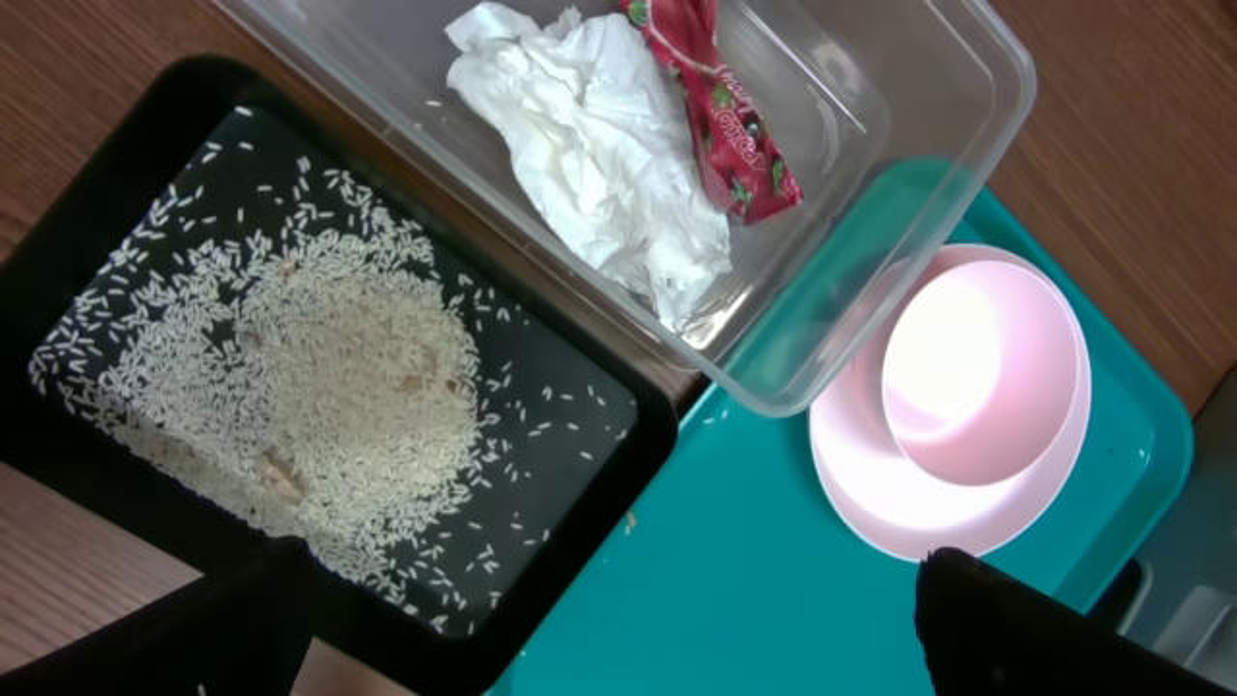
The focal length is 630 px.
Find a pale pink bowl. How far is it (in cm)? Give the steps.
Pixel: (980, 350)
Opposite edges: (979, 261), (979, 484)
Apparent span = 484 - 261 = 223 px
Actual span ≈ 12.4 cm
Depth = focal length × actual span / apparent span = 630 × 12.4 / 223 = 35.0 cm
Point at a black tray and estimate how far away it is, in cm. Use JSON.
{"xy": [453, 664], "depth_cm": 33.0}
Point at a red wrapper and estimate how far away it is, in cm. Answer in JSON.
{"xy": [748, 182], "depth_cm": 28.9}
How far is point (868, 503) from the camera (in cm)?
37.5
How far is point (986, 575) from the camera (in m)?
0.081
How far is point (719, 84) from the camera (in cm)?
27.8
